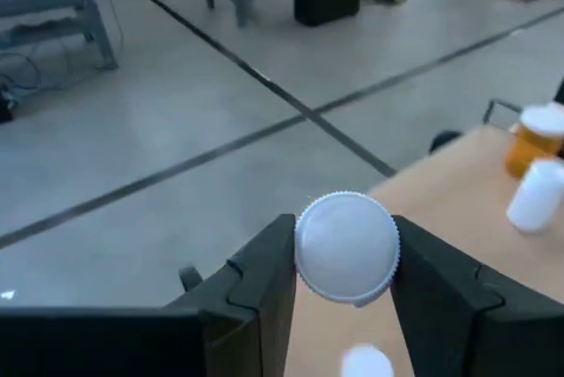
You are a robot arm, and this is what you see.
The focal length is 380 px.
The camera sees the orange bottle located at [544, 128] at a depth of 36.8 cm.
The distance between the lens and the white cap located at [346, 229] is 9.1 cm.
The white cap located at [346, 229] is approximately 2.5 cm in width.
